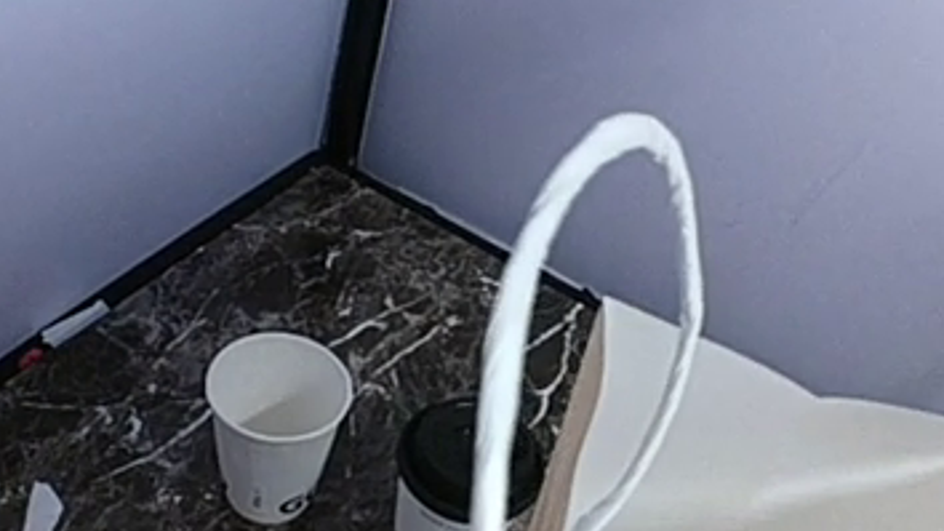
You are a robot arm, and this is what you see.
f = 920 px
Operator: Could you tell me whether the lidless white cup located at (281, 390) would fit into a gap 5.2 centimeters wide? Reply YES or NO.
Robot: NO
Operator: How far apart are the lidless white cup located at (281, 390) and the black lid located at (436, 449) in real space, point to point (cm)?
Robot: 10.9 centimeters
Operator: i need the depth for the lidless white cup located at (281, 390)
Give it in cm.
Robot: 56.1 centimeters
